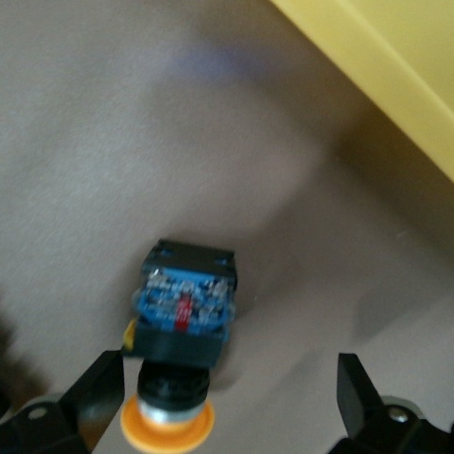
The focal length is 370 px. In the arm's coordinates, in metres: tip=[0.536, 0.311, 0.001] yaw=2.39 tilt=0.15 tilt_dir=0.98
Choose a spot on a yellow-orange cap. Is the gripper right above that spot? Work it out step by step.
Yellow-orange cap: at (167, 434)
Going straight down, the gripper lands at: (234, 353)
Error right in the picture ≈ -0.026 m
Error up in the picture ≈ -0.016 m
Picture right, in the arm's axes = (cos(yaw), sin(yaw)) = (cos(2.39), sin(2.39)) = (-0.731, 0.683)
Picture up, in the arm's axes = (-sin(yaw), cos(yaw)) = (-0.683, -0.731)
Move = error right * picture right + error up * picture up = -0.026 * (-0.731, 0.683) + (-0.016) * (-0.683, -0.731) = (0.030, -0.006) m
Target = tip + move = (0.536, 0.311) + (0.030, -0.006) = (0.566, 0.305) m
Length of the move = sqrt(0.030^2 + (-0.006)^2) = 0.031 m
Lined up (within 0.02 m)? 0.031 >= 0.02, so no
